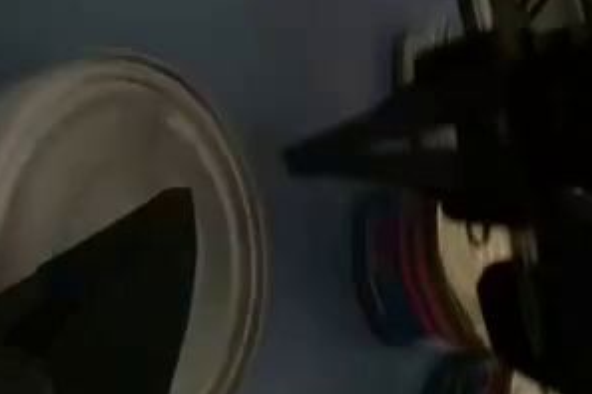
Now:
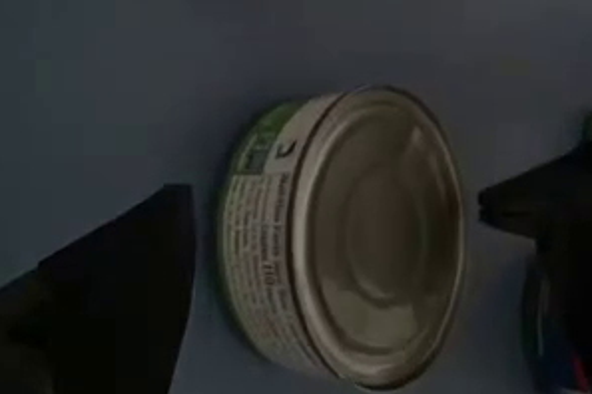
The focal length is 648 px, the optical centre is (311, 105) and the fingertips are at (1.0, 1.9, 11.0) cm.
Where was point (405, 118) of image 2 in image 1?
[150, 93]
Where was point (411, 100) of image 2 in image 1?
[148, 66]
